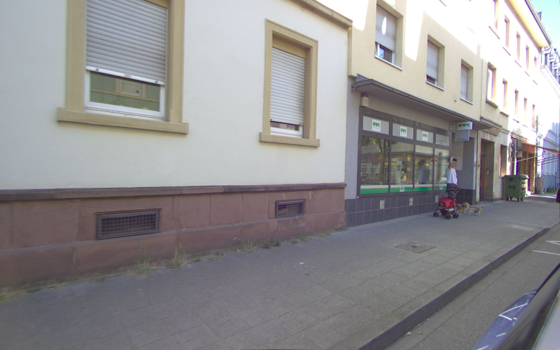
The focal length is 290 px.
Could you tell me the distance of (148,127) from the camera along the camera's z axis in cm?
392

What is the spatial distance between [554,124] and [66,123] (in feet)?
110

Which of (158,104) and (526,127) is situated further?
(526,127)

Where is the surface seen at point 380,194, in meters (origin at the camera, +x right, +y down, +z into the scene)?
(2.79, 0.59, 7.72)

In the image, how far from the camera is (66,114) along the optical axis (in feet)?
10.9

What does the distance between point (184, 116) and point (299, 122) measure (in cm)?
247

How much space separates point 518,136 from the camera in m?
17.3

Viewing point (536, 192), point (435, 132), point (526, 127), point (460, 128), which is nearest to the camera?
point (435, 132)

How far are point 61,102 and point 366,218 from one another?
256 inches

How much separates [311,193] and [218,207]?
2.14 m

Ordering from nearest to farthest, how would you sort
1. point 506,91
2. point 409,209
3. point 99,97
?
point 99,97, point 409,209, point 506,91

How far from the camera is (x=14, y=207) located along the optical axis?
3.07 metres

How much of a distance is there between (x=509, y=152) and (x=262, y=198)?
17000 mm

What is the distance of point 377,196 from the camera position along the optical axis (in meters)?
7.60

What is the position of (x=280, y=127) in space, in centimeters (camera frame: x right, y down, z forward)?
(8, -84, 576)

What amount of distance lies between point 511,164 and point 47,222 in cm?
2015

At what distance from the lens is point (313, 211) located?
5.99 metres

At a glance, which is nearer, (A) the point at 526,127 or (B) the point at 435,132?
(B) the point at 435,132

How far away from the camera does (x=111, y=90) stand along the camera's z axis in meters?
4.22

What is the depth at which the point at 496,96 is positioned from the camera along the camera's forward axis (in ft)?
45.8

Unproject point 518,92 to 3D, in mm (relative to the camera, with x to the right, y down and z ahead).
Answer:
(14619, -4617, 17492)

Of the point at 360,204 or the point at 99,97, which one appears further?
the point at 360,204

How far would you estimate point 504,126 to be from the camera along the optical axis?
14.6 meters
